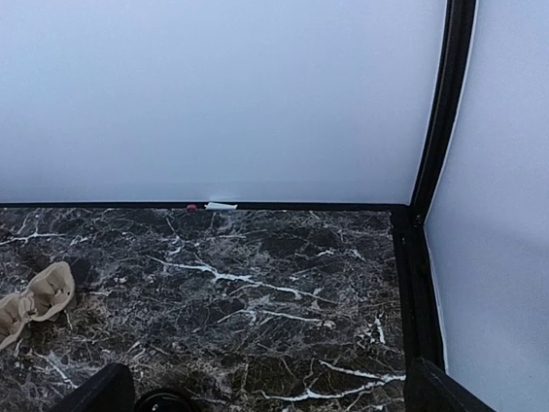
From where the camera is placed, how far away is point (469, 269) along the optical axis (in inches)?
14.82

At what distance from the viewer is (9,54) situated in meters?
0.440

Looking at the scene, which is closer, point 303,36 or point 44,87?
point 303,36

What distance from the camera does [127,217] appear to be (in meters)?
0.629

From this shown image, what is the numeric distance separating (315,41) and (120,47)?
296 mm

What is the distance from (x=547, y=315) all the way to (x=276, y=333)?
0.335 m

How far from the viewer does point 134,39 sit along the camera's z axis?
16.98 inches

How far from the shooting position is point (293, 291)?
480mm

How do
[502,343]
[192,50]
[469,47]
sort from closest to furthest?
[502,343], [469,47], [192,50]

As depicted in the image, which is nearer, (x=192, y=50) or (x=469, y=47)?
(x=469, y=47)

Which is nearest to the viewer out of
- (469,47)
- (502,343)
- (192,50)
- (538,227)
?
(538,227)

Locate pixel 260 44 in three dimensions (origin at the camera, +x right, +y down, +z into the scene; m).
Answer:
(-0.018, -0.226, 0.428)

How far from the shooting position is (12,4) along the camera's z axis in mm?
370

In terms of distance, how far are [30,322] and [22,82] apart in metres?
0.451

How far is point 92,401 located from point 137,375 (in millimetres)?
410

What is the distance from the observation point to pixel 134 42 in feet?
1.426

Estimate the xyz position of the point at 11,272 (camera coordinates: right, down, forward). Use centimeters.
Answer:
(-56.4, 13.8, 54.9)

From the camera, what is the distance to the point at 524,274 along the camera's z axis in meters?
0.253

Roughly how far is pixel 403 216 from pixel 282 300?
0.274 meters

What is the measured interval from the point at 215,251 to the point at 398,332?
1.040 feet

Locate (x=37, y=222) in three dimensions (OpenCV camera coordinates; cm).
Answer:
(-56.2, 3.4, 65.3)

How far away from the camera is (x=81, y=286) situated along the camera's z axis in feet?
1.689
